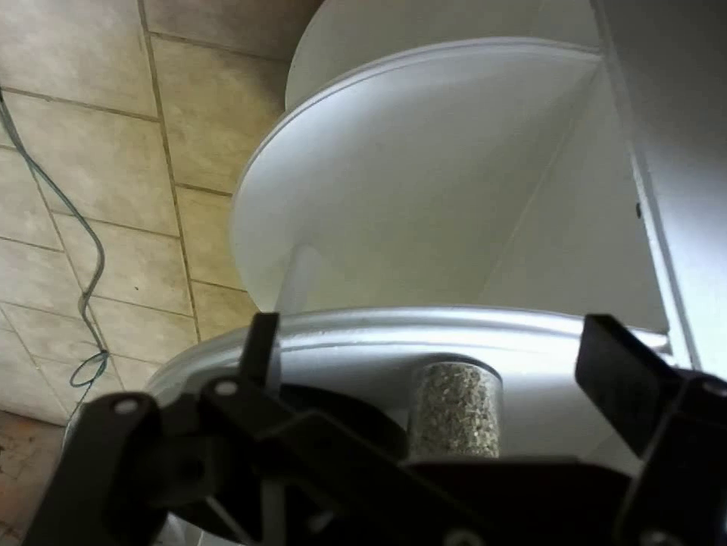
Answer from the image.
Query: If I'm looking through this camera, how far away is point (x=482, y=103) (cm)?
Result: 46.1
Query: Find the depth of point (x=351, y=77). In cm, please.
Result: 46.0
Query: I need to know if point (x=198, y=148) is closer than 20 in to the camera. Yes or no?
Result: no
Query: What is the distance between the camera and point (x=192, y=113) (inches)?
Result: 37.1
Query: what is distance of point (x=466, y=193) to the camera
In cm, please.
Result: 53.7
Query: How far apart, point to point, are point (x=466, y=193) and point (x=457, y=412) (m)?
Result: 0.328
